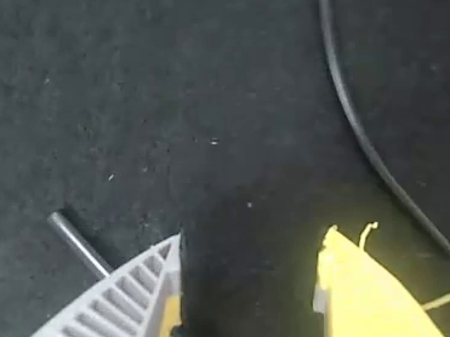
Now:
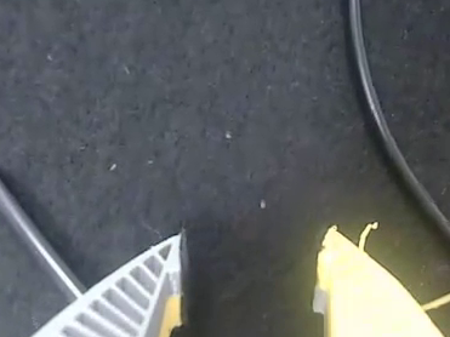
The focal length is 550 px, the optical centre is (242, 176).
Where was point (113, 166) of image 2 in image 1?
[111, 176]
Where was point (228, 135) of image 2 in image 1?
[214, 141]
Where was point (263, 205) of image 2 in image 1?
[250, 205]
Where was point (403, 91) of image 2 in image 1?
[377, 92]
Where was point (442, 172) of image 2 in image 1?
[417, 166]
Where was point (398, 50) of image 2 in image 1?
[371, 53]
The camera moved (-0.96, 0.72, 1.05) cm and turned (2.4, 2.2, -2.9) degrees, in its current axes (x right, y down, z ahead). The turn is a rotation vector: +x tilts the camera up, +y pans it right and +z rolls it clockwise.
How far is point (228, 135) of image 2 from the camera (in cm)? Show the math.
Match in image 1: (214, 141)
Lens distortion: small
Without the rotation = (214, 141) rotated by (-2.4, -2.2, 2.9) degrees = (194, 162)
Shift in x = 194 − 228 = -34 px
Pixels from centre = 194 − 242 = -48 px
Depth = (focal length × move right − pixels from centre × move ahead) ÷ shift = (550 × (-0.96) − (-48) × 1.05) ÷ (-34) = (-528 − (-50.4)) ÷ (-34) = -477.6 ÷ (-34) = 14.0 cm
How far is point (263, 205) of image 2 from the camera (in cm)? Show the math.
Match in image 1: (250, 205)
Lens distortion: small
Without the rotation = (250, 205) rotated by (-2.4, -2.2, 2.9) degrees = (227, 228)
Shift in x = 227 − 263 = -36 px
Pixels from centre = 227 − 242 = -15 px
Depth = (focal length × move right − pixels from centre × move ahead) ÷ shift = (550 × (-0.96) − (-15) × 1.05) ÷ (-36) = (-528 − (-15.75)) ÷ (-36) = -512.25 ÷ (-36) = 14.2 cm
